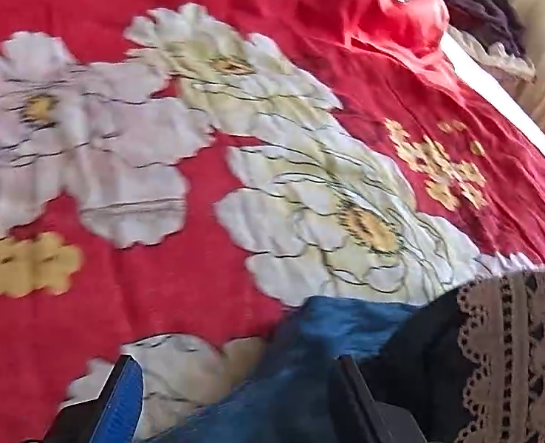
Now find how far the red floral bedspread @ x=12, y=9 is from pixel x=25, y=393. (in metres) Return JSON.

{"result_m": 0.246}

How far from the camera would you say the red floral bedspread @ x=12, y=9 is? (in metres) Return JSON.

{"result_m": 0.242}

Hey, which is nearer the camera, pixel x=49, y=323 or pixel x=365, y=351? Return JSON.

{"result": "pixel x=49, y=323"}

Which is nearer to the camera, would you say: pixel x=287, y=418 or pixel x=205, y=317? Return JSON.

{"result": "pixel x=287, y=418"}

What distance is pixel x=263, y=283 from the camera at? (in metres) Return JSON.

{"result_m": 0.200}

